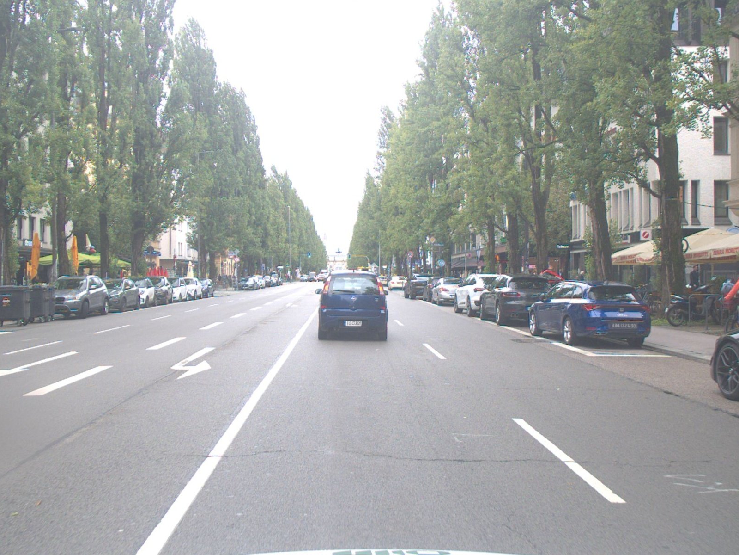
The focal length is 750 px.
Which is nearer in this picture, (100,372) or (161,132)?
(100,372)

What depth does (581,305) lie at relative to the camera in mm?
16845

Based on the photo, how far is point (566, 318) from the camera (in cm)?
1673

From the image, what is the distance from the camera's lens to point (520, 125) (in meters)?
32.6

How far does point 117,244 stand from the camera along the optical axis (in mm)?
60047

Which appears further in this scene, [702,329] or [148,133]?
[148,133]

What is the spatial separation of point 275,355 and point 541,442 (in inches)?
307

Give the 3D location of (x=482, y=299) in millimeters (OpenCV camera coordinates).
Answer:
(4162, 767, 27595)

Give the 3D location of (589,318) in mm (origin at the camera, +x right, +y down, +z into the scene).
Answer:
(4855, 874, 16605)

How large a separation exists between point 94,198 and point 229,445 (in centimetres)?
3998

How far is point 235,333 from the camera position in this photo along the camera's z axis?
767 inches

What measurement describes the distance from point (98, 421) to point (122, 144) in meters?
47.3

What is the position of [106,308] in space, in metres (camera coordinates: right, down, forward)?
(-11.56, 1.32, 32.60)

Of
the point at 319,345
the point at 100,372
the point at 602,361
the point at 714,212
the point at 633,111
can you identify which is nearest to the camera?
the point at 100,372

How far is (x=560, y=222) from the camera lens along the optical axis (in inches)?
2346

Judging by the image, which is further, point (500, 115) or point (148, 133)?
point (148, 133)

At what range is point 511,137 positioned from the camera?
3949 cm

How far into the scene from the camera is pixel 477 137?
1809 inches

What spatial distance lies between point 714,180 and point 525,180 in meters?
11.0

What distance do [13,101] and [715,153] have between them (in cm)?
3705

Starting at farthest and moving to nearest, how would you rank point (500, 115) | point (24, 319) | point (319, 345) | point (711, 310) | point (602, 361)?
1. point (500, 115)
2. point (24, 319)
3. point (711, 310)
4. point (319, 345)
5. point (602, 361)

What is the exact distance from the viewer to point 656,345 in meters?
17.0

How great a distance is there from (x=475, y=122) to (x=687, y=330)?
28.9 meters
